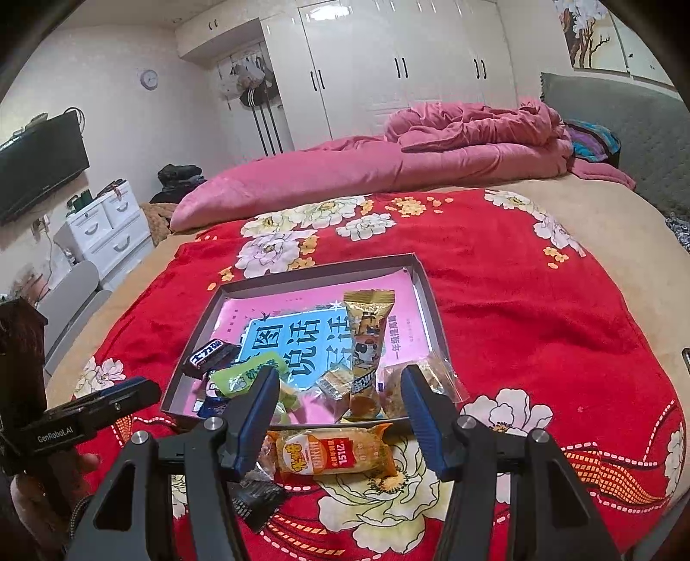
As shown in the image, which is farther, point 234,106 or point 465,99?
point 234,106

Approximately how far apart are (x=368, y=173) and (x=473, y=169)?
0.301 meters

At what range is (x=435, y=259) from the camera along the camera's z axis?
365 mm

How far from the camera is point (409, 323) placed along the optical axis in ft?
0.957

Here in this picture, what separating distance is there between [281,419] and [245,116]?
3.590 m

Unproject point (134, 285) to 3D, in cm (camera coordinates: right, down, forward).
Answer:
(-58.6, 0.1, 57.0)

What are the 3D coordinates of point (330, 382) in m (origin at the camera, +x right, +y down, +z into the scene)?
(-0.013, 0.090, 0.224)

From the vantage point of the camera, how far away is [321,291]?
37.3 centimetres

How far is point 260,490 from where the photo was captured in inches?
6.27

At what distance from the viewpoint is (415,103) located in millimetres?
2083

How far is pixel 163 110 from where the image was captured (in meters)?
1.715

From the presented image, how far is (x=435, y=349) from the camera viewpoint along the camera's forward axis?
0.820 feet

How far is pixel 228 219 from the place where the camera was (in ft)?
2.381

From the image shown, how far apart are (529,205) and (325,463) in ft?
1.878

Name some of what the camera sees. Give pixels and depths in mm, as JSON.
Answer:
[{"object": "dark wrapper", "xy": [259, 501], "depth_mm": 151}, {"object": "shallow grey box", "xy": [302, 276], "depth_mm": 385}, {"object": "tall yellow packet", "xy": [367, 345], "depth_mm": 194}, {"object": "orange packet", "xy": [332, 454], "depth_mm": 171}, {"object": "pink quilt", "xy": [388, 168], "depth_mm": 657}]

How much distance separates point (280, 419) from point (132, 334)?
0.390 m

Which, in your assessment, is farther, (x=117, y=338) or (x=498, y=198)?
(x=498, y=198)

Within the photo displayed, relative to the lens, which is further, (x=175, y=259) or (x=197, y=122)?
(x=197, y=122)
